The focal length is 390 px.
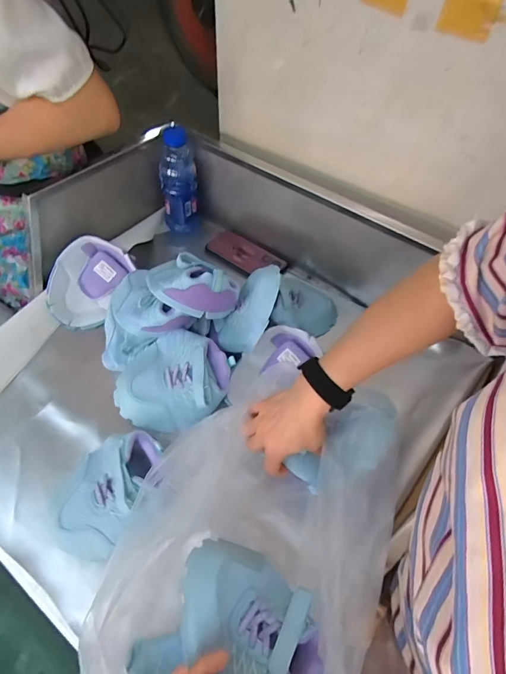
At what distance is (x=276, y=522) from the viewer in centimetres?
49.9

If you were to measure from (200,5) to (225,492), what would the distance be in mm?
1259

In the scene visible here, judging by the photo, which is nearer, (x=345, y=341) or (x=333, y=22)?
(x=345, y=341)

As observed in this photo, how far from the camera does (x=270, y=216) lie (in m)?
0.787

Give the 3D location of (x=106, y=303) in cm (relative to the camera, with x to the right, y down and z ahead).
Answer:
(-26.7, -6.1, 70.7)

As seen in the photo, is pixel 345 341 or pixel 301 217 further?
pixel 301 217

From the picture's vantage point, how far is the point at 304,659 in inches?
14.24

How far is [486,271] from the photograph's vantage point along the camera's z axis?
0.319 m

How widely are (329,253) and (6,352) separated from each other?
1.914ft

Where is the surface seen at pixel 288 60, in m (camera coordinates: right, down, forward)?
(0.055, -0.424, 0.597)

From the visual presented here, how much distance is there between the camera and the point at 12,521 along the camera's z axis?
1.655ft

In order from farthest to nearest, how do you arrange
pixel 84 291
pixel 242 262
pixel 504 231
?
pixel 242 262
pixel 84 291
pixel 504 231

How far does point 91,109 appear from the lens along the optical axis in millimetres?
546

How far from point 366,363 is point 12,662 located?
0.521 metres

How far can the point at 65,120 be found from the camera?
534mm

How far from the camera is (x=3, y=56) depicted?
0.471 meters

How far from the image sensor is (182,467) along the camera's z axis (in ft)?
1.543

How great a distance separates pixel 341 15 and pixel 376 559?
672mm

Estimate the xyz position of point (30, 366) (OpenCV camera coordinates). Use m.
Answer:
(-0.353, 0.047, 0.619)

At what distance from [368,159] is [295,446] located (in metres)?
0.457

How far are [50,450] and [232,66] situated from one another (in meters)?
0.669

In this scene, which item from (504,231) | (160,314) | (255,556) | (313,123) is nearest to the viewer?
(504,231)
